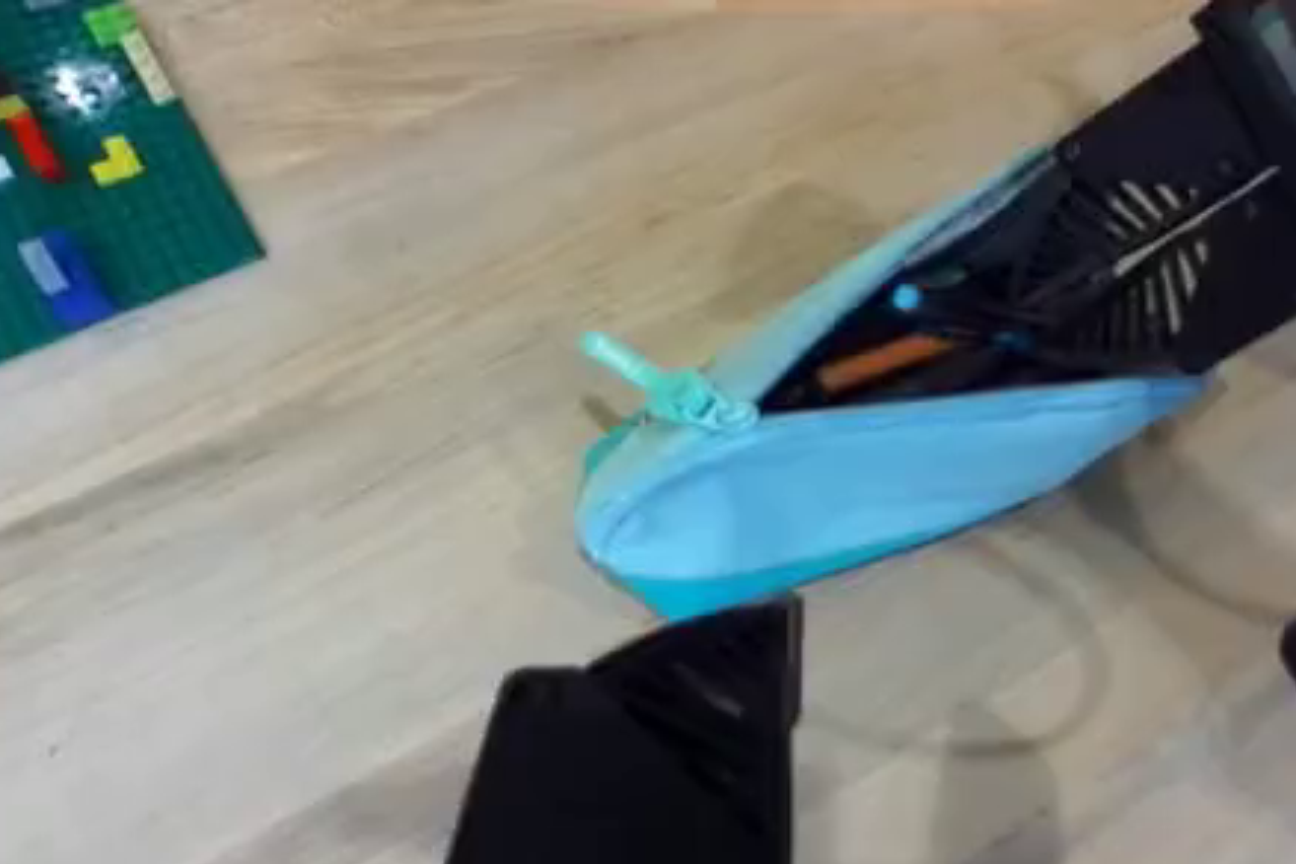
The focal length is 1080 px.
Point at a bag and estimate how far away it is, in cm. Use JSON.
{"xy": [788, 471], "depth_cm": 34.9}
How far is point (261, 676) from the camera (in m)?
0.376
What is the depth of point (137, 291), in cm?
39.9
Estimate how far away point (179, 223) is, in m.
0.408
